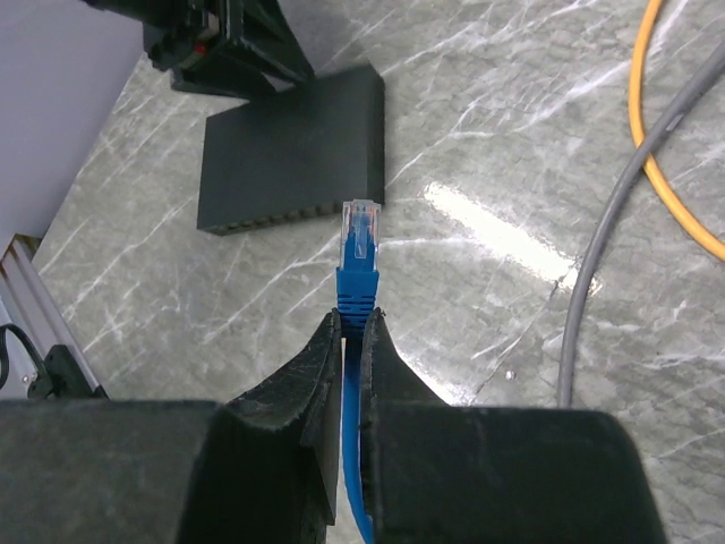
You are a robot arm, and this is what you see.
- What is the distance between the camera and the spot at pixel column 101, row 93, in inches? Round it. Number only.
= 21
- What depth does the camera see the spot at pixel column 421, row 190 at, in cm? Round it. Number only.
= 30
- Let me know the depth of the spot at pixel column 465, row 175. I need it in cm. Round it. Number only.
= 28
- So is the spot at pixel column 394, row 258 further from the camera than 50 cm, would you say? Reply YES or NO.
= NO
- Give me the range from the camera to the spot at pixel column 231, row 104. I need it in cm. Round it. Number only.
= 41
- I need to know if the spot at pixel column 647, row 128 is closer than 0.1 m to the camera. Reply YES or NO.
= NO
